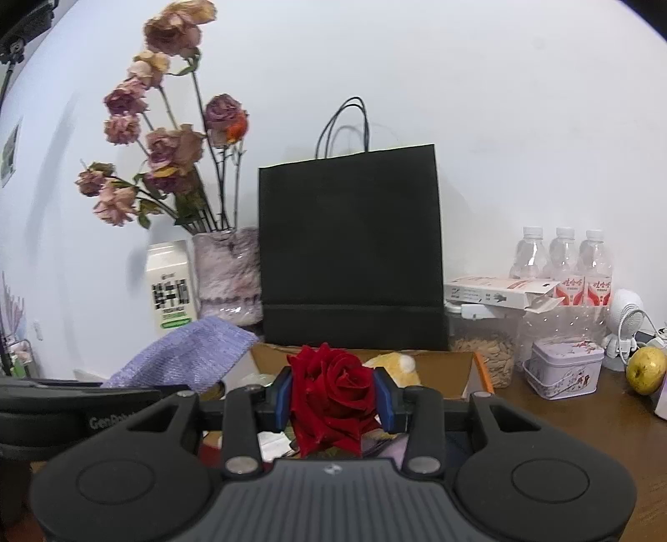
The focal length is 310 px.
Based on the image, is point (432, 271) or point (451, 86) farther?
point (451, 86)

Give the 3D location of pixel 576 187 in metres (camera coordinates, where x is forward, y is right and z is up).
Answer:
(0.378, 0.408, 0.190)

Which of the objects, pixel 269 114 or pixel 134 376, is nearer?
pixel 134 376

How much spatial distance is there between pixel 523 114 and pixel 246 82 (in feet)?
1.705

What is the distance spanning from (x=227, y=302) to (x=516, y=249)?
46.3cm

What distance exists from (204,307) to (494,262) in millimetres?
467

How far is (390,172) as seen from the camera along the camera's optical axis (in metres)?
0.357

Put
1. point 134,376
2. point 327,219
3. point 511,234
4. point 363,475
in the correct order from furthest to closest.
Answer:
point 511,234
point 327,219
point 134,376
point 363,475

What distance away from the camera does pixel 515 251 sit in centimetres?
43.7

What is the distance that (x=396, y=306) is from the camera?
1.275 ft

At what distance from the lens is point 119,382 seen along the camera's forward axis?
0.463 ft

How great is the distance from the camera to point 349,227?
39.1cm

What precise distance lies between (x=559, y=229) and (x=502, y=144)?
0.165 m

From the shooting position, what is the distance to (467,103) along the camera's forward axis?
1.317 feet

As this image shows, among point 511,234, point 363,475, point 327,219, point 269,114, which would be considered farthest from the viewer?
point 269,114

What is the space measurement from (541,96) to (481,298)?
39.1cm

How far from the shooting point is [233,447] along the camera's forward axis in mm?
62

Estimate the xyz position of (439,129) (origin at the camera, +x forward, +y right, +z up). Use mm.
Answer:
(427, 170, 278)

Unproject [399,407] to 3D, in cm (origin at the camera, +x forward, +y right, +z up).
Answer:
(9.5, 2.1, -3.5)

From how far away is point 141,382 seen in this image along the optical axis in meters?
0.154

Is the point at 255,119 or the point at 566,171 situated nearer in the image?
the point at 566,171

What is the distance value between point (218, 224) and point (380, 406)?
42.8 centimetres

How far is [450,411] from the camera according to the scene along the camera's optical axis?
8.6 centimetres
